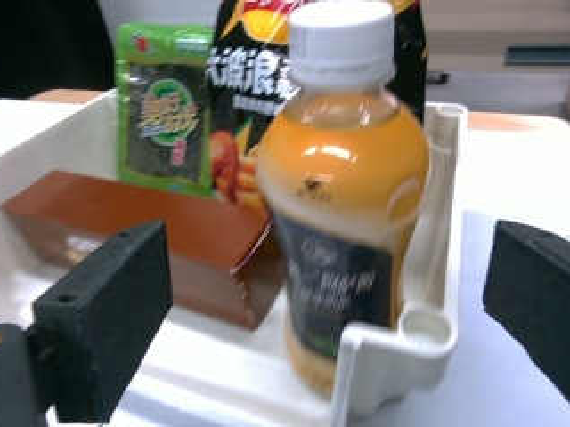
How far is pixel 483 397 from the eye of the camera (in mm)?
181

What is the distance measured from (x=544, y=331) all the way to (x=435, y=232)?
0.179 m

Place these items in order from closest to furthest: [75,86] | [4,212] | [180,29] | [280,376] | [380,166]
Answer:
[380,166] → [280,376] → [4,212] → [180,29] → [75,86]

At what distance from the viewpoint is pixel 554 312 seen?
0.075 meters

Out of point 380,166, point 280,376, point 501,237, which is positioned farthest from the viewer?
point 280,376

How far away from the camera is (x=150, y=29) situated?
0.993 ft

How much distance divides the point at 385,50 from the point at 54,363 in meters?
0.121

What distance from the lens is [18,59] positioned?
1.358 m

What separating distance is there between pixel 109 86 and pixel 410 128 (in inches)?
63.87

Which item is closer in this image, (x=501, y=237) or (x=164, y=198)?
(x=501, y=237)

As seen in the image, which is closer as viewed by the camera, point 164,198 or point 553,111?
point 164,198

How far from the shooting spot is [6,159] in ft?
0.873

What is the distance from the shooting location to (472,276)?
24.1cm

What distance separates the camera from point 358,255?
141mm

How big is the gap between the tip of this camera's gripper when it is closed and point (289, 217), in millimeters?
31

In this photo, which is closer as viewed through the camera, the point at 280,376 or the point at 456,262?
the point at 456,262

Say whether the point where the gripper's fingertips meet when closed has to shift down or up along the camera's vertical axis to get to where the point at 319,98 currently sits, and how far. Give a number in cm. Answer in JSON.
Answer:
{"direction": "up", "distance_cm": 4.8}

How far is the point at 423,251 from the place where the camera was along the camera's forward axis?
258 millimetres

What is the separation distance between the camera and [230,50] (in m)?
0.220

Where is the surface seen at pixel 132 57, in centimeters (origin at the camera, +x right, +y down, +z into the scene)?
(-11.9, -12.3, 30.5)

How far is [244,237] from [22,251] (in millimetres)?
182

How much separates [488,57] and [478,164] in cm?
110.3

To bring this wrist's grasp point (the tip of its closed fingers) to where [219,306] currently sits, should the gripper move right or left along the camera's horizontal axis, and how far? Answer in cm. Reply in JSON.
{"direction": "left", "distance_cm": 4.8}

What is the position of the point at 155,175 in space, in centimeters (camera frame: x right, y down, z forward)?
(-10.7, -3.2, 32.2)

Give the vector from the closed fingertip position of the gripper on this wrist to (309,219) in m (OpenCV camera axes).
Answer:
(-0.003, -0.006, 0.024)

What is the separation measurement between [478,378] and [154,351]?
17.3 cm

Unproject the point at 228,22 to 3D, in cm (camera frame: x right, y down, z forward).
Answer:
(-3.3, -11.2, 22.6)
